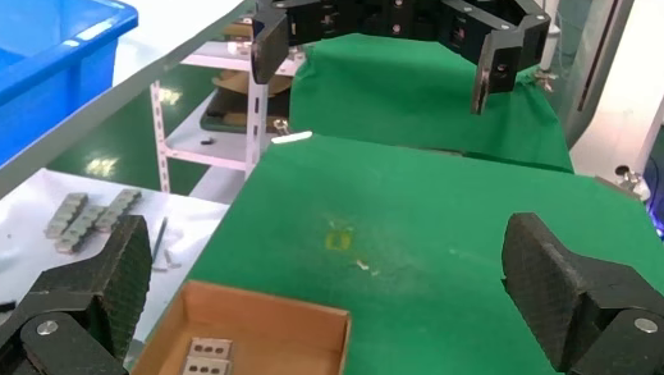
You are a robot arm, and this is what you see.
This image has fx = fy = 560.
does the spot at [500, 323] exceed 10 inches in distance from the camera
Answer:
yes
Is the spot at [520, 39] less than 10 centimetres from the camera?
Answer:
no
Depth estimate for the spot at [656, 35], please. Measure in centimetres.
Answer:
172.8
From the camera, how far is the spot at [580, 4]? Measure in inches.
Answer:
186.1
